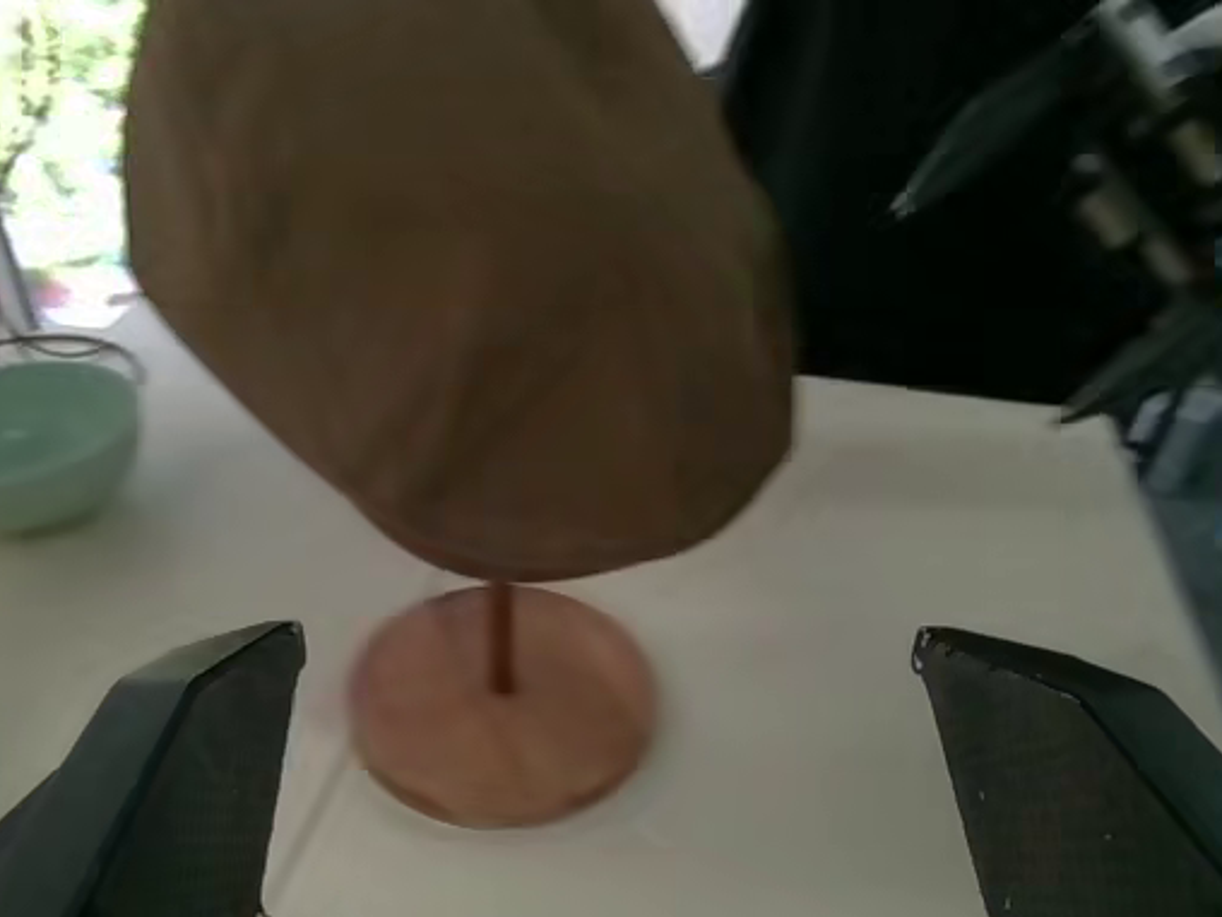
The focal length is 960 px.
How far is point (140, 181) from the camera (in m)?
0.271
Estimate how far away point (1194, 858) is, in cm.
6.3
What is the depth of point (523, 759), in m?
0.393
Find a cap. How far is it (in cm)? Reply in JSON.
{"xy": [463, 265], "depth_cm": 25.0}
